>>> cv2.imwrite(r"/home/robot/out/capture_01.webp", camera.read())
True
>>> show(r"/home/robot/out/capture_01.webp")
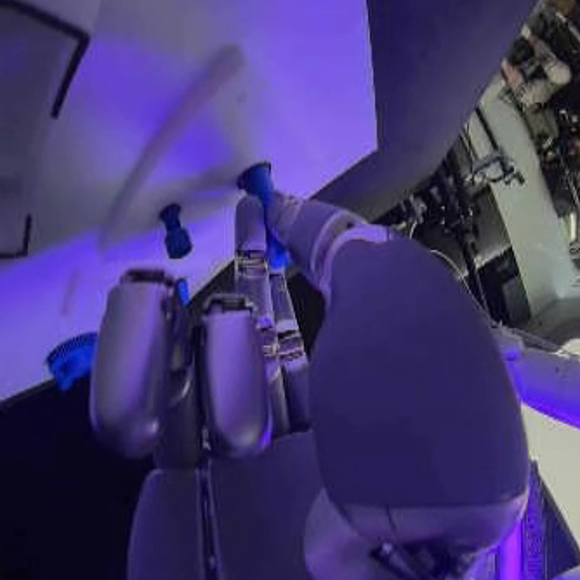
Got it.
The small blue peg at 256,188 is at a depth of 12.2 centimeters.
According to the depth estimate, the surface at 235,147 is 10.8 centimeters from the camera.
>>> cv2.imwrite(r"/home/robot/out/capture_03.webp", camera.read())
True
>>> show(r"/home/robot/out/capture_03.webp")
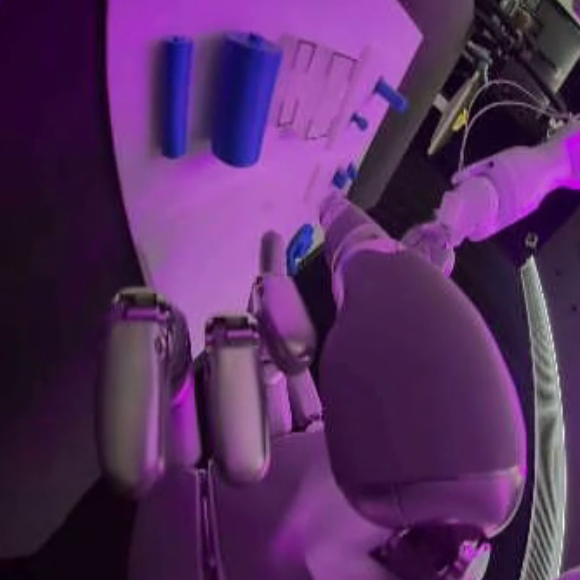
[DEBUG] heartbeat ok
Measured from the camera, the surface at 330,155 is 28.6 centimeters away.
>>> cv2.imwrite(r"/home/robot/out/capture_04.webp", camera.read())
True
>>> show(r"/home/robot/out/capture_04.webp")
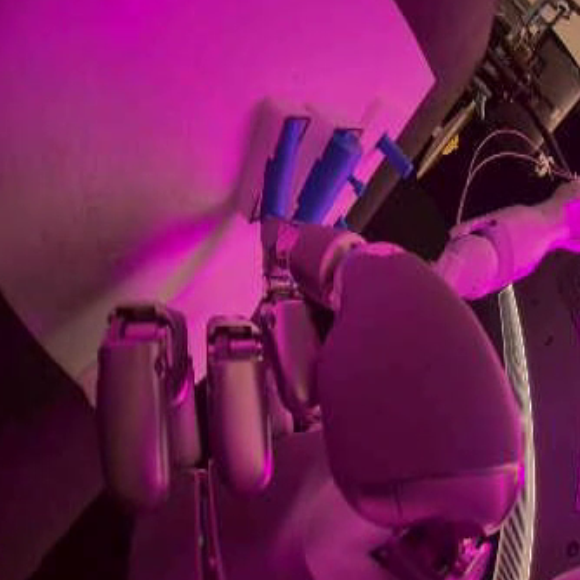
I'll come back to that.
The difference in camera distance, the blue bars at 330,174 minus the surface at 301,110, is 2.9 centimeters.
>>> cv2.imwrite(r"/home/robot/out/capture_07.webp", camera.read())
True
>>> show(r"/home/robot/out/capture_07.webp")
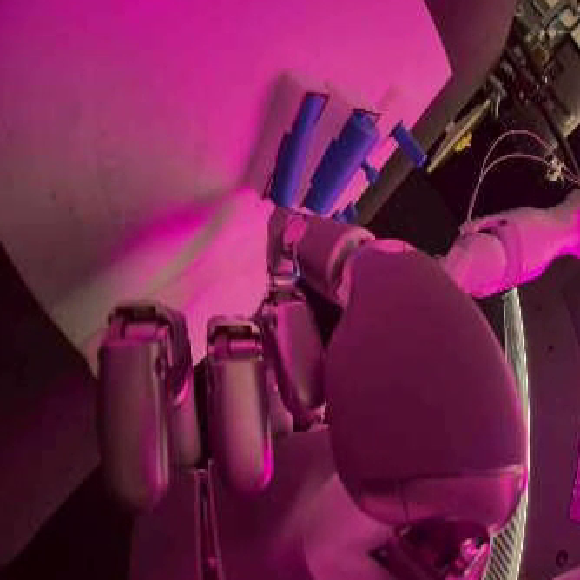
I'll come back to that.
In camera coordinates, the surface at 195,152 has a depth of 8.8 centimeters.
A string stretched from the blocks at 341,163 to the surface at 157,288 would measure 12.8 centimeters.
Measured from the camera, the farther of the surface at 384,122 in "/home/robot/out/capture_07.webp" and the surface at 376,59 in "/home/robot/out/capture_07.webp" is the surface at 384,122 in "/home/robot/out/capture_07.webp".
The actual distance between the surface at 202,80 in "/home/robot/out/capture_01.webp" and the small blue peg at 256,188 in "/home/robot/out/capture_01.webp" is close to 5.7 centimeters.
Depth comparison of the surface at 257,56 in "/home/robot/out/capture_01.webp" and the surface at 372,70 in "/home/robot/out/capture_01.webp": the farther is the surface at 372,70 in "/home/robot/out/capture_01.webp".
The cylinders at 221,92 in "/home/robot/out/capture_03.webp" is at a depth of 11.4 centimeters.
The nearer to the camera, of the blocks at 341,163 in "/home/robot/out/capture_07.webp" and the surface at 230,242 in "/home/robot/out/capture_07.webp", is the blocks at 341,163 in "/home/robot/out/capture_07.webp".
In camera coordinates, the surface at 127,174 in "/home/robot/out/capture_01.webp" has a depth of 8.3 centimeters.
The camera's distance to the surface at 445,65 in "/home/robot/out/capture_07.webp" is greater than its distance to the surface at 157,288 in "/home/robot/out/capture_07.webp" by 4.0 centimeters.
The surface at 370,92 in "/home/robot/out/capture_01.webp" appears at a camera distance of 12.1 centimeters.
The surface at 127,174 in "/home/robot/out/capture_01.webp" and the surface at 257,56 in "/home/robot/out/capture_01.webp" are 6.5 centimeters apart.
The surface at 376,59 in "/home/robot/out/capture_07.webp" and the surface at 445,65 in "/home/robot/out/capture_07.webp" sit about 15.8 centimeters from each other.
